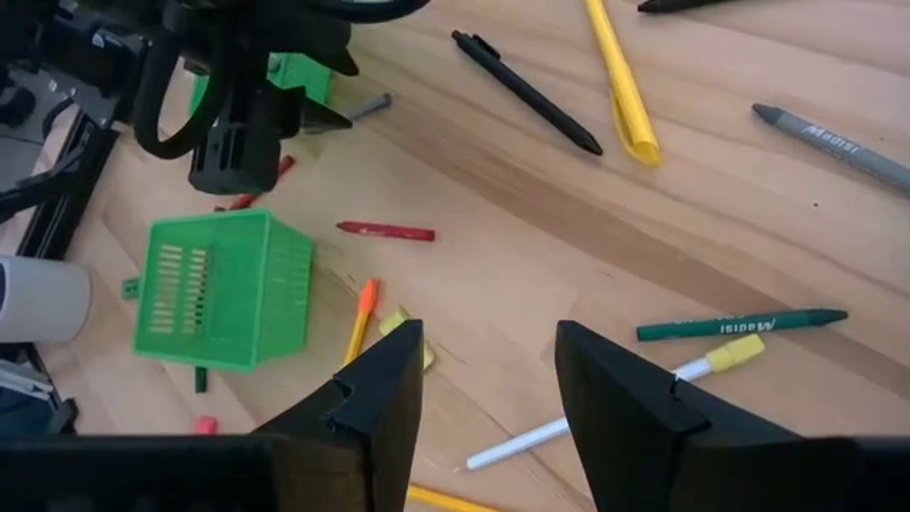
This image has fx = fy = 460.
Question: In normalised coordinates running from -1 at the left edge to +1 at the right edge, is the dark green pencil near (798, 319)'s horizontal coordinate positive or negative?
Answer: positive

Question: In an image editor, if I drag the gripper horizontally until it overlaps the dark green pencil near (798, 319), which direction, left or right, do I drag?
Answer: right

